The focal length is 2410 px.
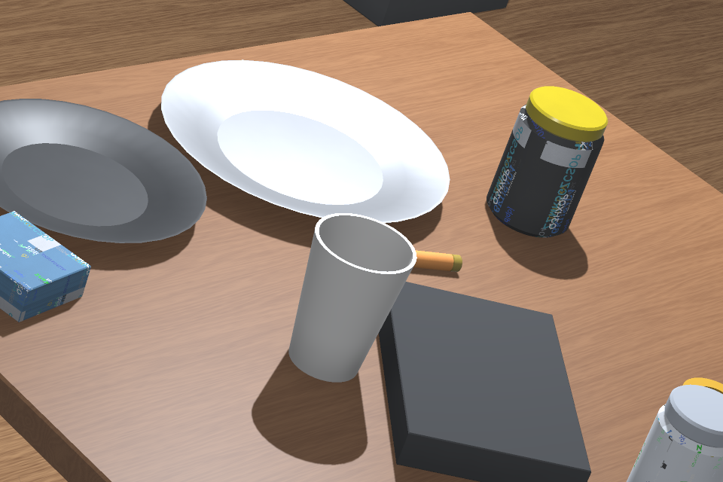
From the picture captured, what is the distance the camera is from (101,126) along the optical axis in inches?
80.94

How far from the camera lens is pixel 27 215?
1.896 metres

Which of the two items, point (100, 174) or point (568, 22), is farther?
point (568, 22)

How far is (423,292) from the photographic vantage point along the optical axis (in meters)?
1.954

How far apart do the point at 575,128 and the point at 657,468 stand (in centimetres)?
40.0

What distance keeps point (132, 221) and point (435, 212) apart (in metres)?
0.309

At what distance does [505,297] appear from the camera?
205.1cm

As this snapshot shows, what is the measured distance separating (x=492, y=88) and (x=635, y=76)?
7.502 feet

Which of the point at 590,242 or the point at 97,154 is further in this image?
the point at 590,242

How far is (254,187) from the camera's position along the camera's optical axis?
6.734ft

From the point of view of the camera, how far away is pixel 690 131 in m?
4.501

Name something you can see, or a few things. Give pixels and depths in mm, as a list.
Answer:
- box (35, 269): 1809 mm
- cup (347, 294): 1807 mm

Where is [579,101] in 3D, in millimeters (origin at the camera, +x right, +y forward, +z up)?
(194, 2143, 124)

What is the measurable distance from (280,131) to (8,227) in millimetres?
388

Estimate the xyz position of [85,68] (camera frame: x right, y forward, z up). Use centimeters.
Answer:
(-45.5, 398.3, 28.5)

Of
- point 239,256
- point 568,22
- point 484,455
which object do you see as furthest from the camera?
point 568,22

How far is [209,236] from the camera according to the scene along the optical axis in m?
1.986

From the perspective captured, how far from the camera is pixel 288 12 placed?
4.402m
